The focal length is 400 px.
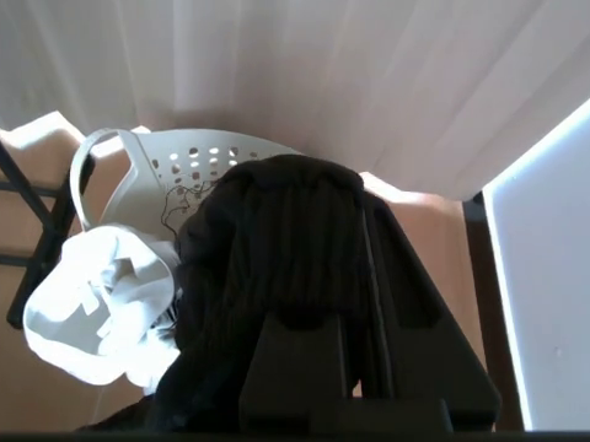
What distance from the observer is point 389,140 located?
91.4 centimetres

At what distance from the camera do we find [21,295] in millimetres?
769

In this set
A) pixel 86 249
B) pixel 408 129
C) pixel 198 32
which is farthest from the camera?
pixel 408 129

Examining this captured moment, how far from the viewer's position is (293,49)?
70.8 cm

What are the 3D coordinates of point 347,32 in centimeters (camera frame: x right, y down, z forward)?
(8.8, -31.8, 67.3)

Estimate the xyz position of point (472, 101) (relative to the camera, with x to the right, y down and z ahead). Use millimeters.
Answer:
(354, -239, 784)

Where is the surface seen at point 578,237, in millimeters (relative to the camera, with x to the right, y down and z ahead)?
(547, 32, 746)

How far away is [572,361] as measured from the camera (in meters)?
0.72

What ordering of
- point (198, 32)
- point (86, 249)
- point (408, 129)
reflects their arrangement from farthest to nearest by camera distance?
point (408, 129) → point (198, 32) → point (86, 249)

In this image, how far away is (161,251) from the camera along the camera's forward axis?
0.53m

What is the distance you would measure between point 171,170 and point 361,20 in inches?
15.91

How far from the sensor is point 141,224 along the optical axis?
695 mm

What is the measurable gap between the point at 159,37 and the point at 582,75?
765 millimetres

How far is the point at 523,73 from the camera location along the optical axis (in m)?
0.71

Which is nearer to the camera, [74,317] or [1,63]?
[74,317]

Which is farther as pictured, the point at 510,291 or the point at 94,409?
the point at 510,291

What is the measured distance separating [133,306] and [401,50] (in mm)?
590

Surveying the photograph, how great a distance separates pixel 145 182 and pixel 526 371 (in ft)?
2.77

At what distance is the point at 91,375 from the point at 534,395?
2.674 feet

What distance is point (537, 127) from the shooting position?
0.82 metres

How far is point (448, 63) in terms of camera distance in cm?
70.8

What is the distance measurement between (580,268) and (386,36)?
0.56 m

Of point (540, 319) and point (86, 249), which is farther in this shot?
point (540, 319)
